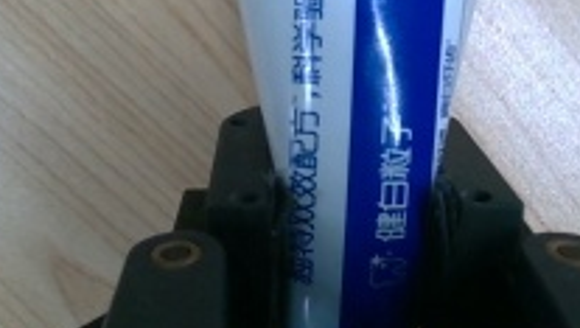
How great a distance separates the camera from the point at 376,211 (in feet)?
0.256

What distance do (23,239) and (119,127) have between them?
0.110 ft

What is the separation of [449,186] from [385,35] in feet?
0.071

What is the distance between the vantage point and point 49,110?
12.9 cm

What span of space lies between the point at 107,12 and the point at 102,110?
21 mm

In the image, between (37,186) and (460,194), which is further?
(37,186)

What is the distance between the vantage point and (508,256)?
0.076 metres

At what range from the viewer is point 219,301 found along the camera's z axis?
0.063 m

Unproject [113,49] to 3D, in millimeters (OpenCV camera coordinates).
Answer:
(-37, -24, 127)

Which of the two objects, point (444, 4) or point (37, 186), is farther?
point (37, 186)

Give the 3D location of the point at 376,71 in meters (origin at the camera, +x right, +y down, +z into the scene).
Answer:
(0.010, -0.011, 0.072)

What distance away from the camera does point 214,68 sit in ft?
0.416

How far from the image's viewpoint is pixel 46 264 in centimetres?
13.6

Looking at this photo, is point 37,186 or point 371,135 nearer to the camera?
point 371,135

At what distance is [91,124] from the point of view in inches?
5.11

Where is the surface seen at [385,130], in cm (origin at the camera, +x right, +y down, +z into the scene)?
(1.2, -0.4, 7.4)

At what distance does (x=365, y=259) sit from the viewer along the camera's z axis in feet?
0.261

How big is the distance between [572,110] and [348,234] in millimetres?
72

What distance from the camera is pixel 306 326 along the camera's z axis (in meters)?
0.083
